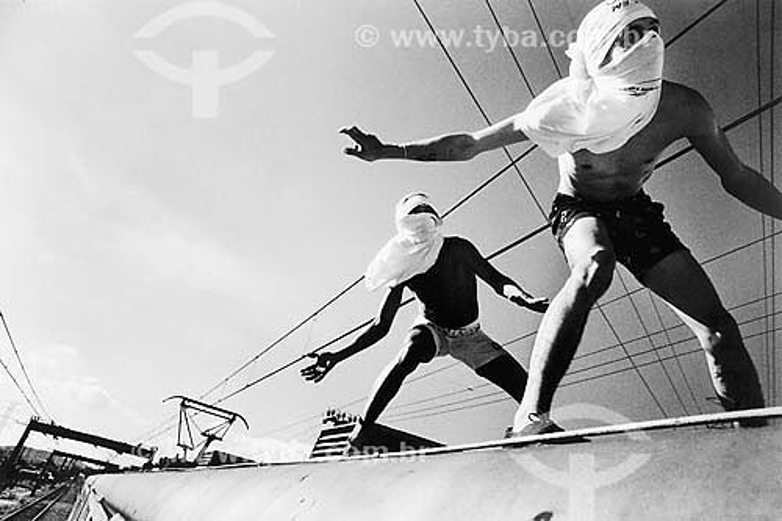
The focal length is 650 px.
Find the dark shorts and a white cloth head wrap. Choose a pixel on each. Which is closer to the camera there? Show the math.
Dark shorts: pixel (623, 229), depth ≈ 218.2 cm
White cloth head wrap: pixel (407, 246), depth ≈ 364.9 cm
Depths: 218.2 < 364.9
Closer: dark shorts
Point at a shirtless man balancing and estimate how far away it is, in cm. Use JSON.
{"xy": [440, 307], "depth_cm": 353.2}
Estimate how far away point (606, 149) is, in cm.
215.9
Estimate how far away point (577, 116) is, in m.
2.07
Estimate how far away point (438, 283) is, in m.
3.61
